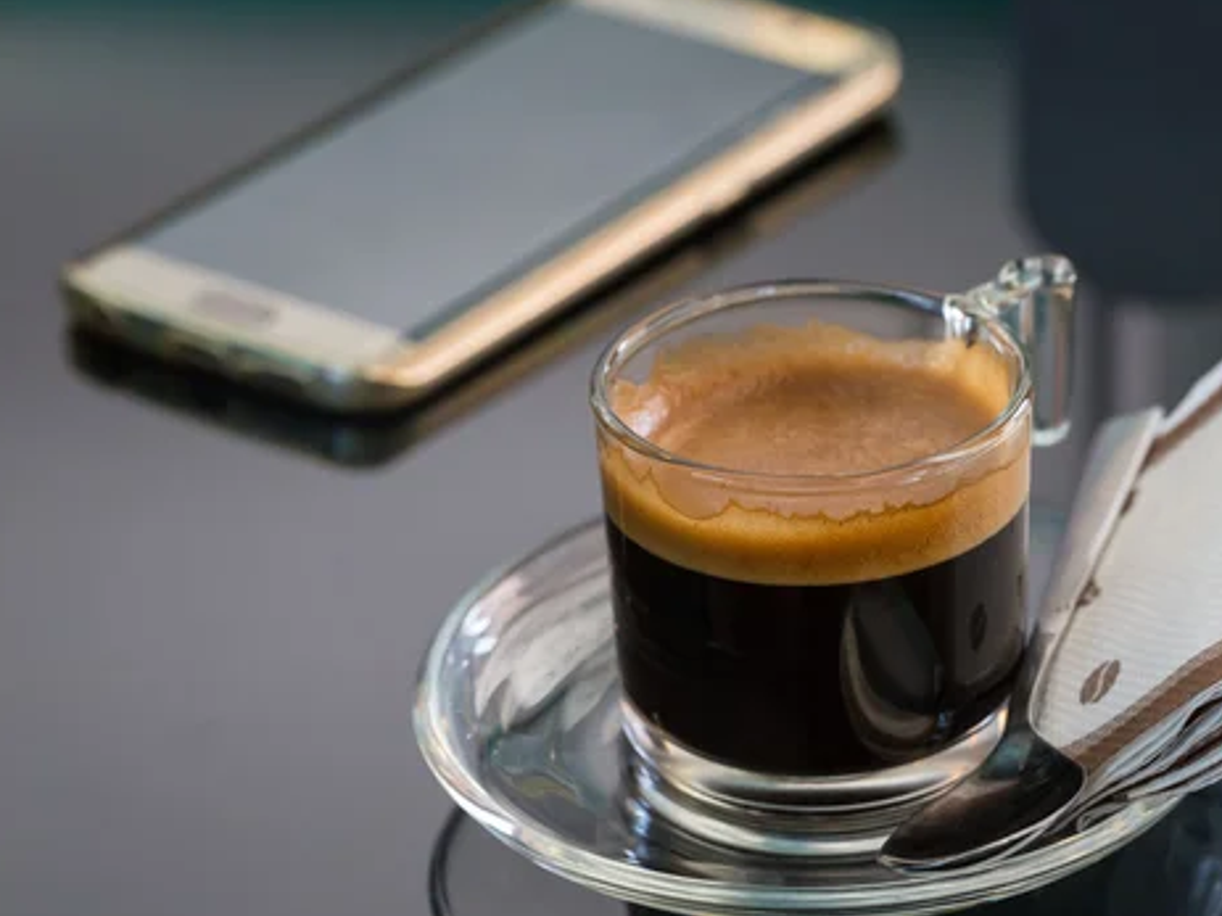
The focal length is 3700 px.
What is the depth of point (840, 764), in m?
0.483
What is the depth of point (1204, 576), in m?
0.493
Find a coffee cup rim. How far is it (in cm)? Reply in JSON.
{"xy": [801, 291], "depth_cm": 50.9}
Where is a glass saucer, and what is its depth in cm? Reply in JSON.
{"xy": [584, 787], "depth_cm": 49.8}
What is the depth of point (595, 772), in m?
0.502
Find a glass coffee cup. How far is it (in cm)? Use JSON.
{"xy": [824, 542], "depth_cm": 46.8}
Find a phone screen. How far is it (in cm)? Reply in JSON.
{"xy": [481, 167], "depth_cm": 63.9}
